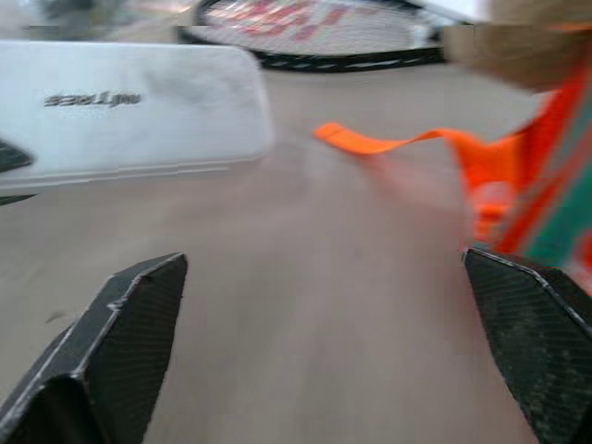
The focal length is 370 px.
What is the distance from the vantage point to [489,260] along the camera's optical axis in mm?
89

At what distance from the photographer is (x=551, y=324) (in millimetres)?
67

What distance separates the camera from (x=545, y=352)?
0.07m

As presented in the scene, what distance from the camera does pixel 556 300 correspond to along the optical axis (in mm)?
66

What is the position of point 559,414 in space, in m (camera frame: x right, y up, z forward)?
(0.049, -0.035, 0.066)

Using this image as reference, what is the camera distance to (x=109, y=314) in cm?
6.4

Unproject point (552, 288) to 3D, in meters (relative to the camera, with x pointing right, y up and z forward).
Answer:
(0.049, -0.013, 0.068)

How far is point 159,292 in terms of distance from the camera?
0.08 metres

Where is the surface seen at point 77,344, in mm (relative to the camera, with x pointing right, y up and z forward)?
(-35, -20, 59)

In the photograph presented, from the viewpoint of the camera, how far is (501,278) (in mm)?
83

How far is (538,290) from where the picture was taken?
7.0cm

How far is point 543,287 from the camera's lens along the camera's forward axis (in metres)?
0.07
